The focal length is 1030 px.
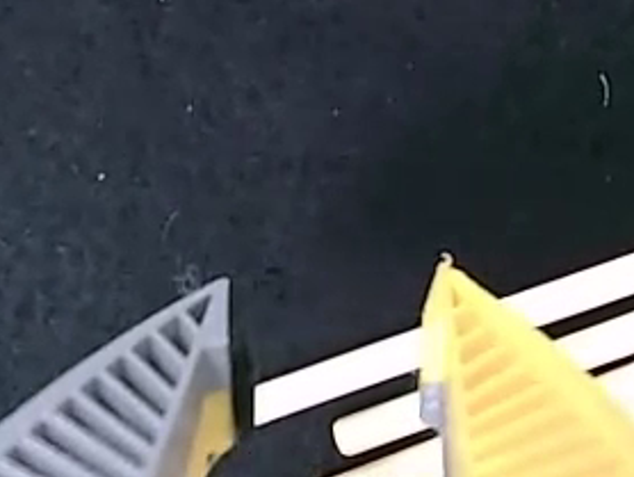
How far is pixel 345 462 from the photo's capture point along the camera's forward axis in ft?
0.528

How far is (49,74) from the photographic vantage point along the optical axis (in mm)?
149

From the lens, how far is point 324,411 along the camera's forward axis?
15.9 cm

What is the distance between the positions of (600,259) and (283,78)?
0.053 meters

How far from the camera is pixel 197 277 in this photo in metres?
0.155

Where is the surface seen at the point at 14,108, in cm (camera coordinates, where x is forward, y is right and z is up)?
(15.1, -4.4, 1.9)

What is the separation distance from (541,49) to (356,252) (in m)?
0.040

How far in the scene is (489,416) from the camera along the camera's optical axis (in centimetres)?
10.8

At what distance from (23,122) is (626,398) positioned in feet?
0.318

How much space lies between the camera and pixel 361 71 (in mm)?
149

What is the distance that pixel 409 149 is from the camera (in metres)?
0.151

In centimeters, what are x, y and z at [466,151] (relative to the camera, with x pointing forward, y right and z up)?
(15.1, 2.2, 1.3)

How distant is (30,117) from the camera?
15.1cm

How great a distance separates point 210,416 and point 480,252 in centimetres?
5.5

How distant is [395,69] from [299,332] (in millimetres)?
42

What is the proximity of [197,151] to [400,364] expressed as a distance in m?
0.044

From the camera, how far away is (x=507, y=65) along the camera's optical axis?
0.148 metres

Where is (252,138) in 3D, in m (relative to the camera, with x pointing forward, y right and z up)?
(0.151, -0.010, 0.015)
